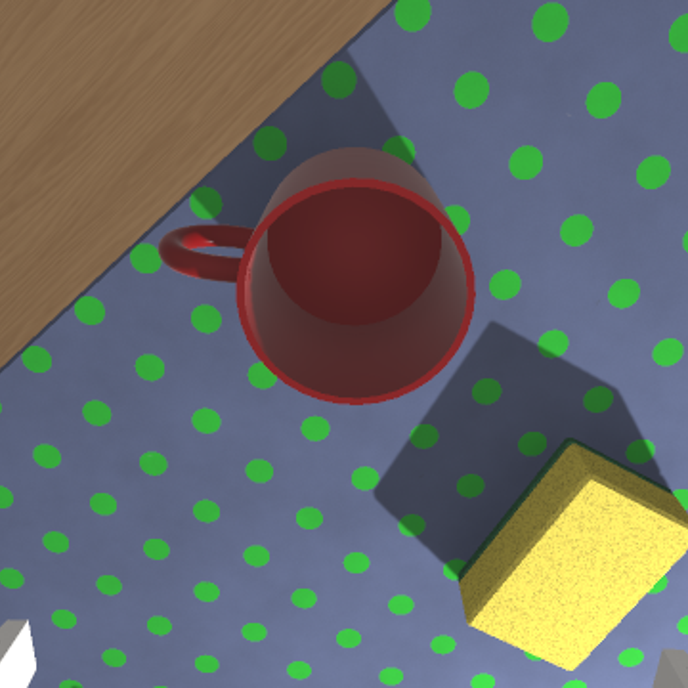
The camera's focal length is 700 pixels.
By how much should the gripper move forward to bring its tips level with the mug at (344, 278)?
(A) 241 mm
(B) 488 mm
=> (A)
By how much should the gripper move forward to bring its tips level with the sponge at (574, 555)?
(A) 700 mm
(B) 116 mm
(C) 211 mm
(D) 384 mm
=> (C)
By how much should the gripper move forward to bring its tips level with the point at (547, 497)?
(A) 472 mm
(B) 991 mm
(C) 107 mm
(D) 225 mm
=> (D)
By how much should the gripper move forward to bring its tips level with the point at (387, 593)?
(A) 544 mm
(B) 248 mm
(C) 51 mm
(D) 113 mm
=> (B)
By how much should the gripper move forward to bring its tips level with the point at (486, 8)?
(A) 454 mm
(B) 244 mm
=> (B)
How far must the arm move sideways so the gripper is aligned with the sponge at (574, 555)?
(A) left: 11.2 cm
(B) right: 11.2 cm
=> (B)
